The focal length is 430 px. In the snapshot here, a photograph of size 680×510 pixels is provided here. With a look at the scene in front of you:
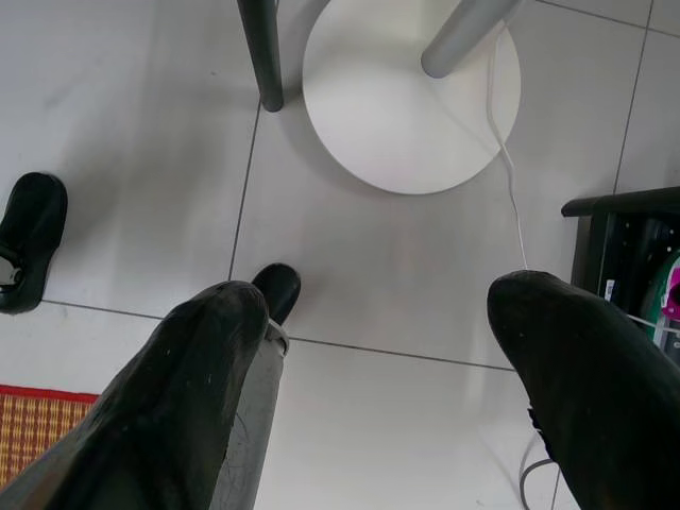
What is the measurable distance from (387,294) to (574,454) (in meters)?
0.60

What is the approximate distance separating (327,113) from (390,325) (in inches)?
12.99

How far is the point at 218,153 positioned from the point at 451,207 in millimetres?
364

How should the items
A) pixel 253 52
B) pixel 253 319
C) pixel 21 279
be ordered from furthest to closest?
pixel 21 279 > pixel 253 52 > pixel 253 319

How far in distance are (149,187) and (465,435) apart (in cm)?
62.4

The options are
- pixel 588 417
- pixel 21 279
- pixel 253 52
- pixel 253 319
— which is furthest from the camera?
pixel 21 279

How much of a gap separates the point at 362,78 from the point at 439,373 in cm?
46.5

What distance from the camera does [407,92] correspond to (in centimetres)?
60.7

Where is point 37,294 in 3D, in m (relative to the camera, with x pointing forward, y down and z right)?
(0.612, 0.065, -0.435)

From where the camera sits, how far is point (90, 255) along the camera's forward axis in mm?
615

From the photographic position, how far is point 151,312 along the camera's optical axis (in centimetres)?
62.6

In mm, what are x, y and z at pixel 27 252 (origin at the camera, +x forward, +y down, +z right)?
(595, 4, -437)

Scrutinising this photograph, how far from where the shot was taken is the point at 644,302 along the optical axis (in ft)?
1.92

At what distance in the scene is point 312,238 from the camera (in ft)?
2.12

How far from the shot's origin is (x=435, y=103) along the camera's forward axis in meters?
0.61

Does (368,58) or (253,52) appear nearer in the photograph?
(253,52)

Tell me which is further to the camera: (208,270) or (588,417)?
(208,270)

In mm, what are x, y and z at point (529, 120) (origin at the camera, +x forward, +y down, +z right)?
(675, -202, 296)

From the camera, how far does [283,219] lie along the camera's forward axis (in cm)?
64.1

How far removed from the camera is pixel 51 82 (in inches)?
23.58

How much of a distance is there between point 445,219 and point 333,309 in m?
0.23

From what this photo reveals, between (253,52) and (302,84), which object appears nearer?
(253,52)

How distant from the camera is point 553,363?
0.254 ft
